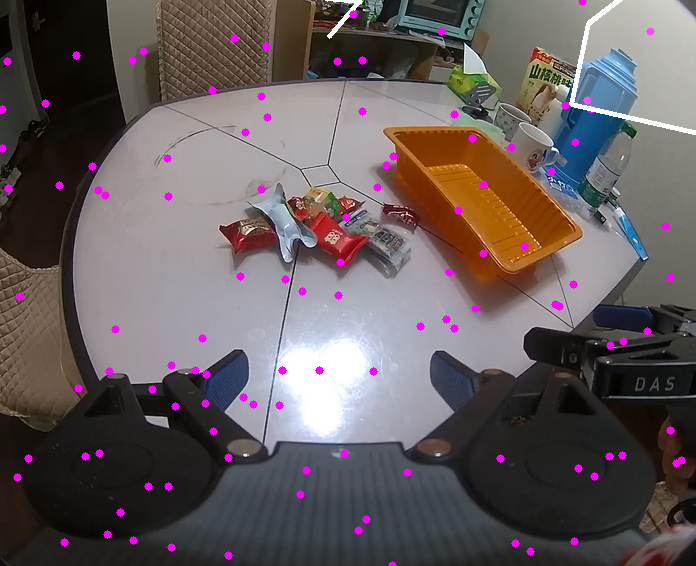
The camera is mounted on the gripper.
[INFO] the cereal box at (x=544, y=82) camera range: 23.9 in
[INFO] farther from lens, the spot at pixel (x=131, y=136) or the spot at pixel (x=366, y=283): the spot at pixel (x=131, y=136)
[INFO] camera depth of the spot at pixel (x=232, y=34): 35.8 in
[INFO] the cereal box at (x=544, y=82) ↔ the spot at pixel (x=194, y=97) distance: 33.6 in
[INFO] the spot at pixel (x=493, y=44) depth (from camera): 44.2 in
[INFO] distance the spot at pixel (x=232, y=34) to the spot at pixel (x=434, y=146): 38.5 in
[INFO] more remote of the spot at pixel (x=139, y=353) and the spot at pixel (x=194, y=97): the spot at pixel (x=194, y=97)
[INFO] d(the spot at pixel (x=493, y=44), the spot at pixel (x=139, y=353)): 67.5 in
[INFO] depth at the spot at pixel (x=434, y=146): 19.1 in
